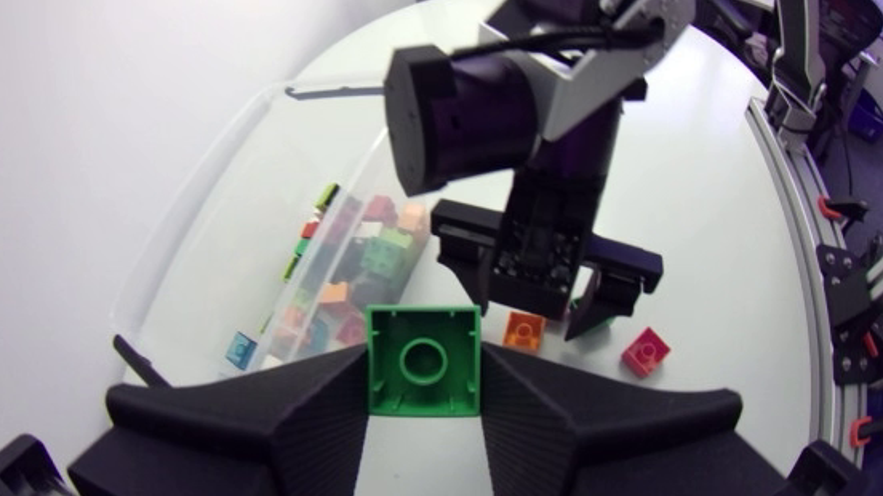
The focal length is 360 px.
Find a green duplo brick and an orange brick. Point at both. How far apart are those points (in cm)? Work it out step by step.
Green duplo brick: pixel (423, 338), depth: about 10.6 cm
Orange brick: pixel (525, 327), depth: about 29.6 cm
Difference across the image: about 9.4 cm
Depth difference = 29.6 - 10.6 = 19.0 cm
Distance = sqrt(difference across the image^2 + depth difference^2) = sqrt(9.4^2 + 19.0^2) = 21.2 cm
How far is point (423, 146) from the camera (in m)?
0.138
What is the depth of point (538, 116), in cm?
14.4
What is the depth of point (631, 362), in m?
0.261
